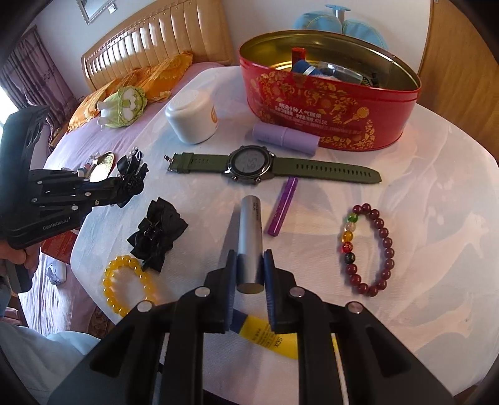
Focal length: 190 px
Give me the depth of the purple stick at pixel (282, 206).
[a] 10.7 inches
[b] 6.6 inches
[b]
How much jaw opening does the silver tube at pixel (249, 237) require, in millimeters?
18 millimeters
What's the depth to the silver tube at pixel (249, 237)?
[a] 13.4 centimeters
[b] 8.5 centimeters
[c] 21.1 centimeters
[a]
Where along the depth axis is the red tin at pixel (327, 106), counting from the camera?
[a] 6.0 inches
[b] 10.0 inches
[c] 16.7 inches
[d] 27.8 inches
[a]
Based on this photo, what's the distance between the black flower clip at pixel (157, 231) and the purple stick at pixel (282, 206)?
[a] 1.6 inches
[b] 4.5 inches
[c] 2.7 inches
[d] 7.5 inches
[b]
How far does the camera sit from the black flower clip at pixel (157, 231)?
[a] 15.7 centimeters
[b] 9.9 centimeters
[a]
